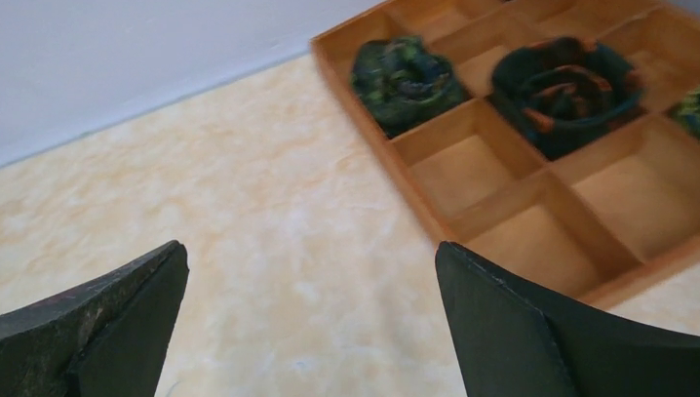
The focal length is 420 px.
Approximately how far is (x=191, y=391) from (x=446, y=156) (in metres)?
0.284

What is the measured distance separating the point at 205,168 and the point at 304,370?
0.240 m

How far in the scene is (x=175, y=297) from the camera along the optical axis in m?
0.134

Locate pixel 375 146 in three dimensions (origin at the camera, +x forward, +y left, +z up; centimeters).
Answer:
(37.3, -2.2, 4.5)

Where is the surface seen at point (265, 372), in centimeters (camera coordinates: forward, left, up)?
(31.7, 6.4, -13.1)

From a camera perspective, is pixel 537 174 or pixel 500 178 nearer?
pixel 537 174

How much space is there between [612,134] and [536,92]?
60mm

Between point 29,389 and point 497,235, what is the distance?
0.310 m

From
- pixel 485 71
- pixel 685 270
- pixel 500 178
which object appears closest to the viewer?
pixel 685 270

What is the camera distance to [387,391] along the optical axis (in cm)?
29.2

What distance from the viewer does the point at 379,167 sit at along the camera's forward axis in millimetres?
392

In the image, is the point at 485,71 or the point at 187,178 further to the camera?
the point at 187,178

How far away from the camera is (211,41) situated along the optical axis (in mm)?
491

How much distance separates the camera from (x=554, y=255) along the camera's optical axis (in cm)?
31.1

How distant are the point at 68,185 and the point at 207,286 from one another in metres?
0.256

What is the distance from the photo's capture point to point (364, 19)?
17.34 inches

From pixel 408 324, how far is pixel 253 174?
21.4 centimetres

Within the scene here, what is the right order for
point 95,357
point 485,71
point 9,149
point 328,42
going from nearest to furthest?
point 95,357 < point 485,71 < point 328,42 < point 9,149

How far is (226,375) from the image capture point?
0.322 metres

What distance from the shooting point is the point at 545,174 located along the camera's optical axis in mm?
302

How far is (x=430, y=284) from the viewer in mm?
325

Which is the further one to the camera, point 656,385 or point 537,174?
point 537,174

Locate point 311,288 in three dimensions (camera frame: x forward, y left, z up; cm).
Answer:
(34.4, 3.2, -7.3)
